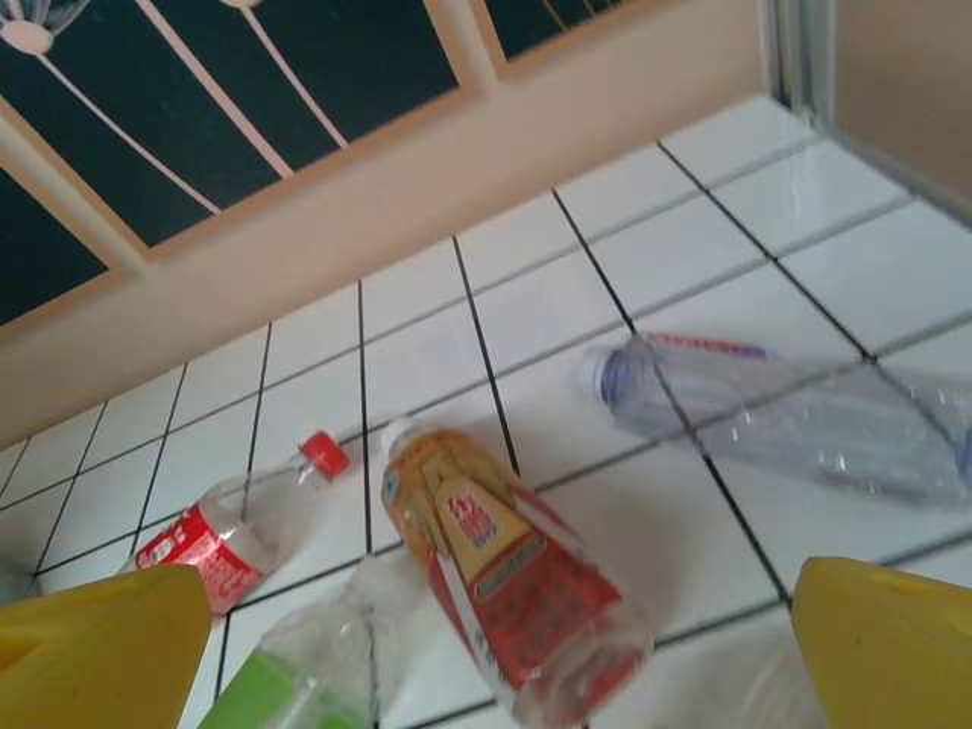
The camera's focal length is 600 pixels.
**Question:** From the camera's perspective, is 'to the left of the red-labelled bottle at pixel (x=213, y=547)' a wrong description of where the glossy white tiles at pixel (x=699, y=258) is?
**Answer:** yes

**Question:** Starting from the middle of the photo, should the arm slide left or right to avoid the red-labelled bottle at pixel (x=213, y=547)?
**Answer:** right

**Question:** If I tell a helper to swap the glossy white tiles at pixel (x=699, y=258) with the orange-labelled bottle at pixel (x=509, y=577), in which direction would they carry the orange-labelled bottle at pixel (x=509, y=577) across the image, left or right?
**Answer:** right

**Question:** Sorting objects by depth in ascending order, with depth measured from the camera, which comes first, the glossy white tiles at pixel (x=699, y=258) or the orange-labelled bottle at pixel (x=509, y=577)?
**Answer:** the orange-labelled bottle

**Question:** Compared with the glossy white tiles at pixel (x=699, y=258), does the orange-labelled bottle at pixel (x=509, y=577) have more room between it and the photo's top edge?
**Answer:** yes

